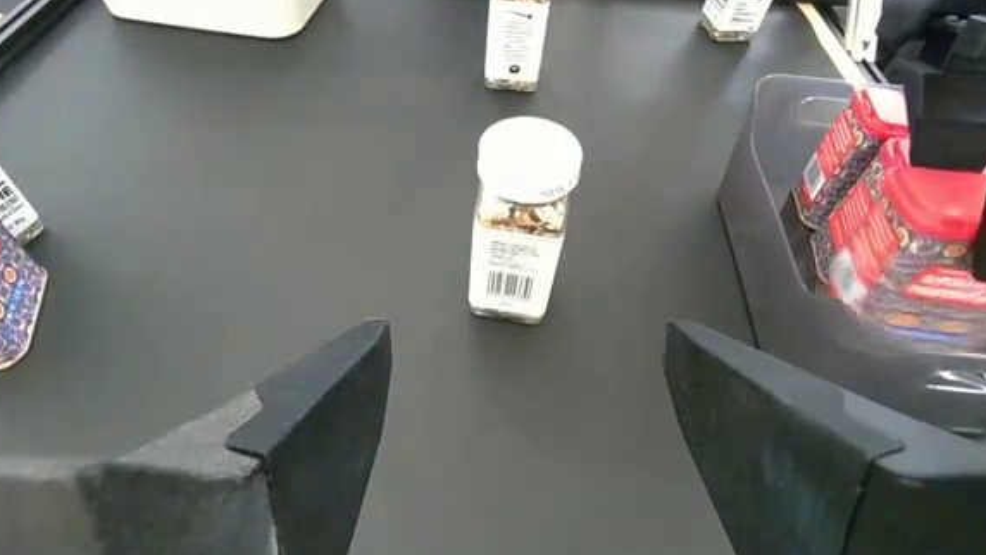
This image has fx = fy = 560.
Tell me the distance from the viewpoint to the white-lidded jar at 530,149. I need it in mm.
Answer:
245
How far left/right must the TCP travel to sit in line with the red lid at 878,104, in mm?
Answer:
right by 219
How far does the red lid at 878,104 lie from the point of view of this shot, in mm?
Answer:
315
For alignment with the white-lidded jar at 530,149, what lateral step should the arm take, in mm?
Answer:
right by 13
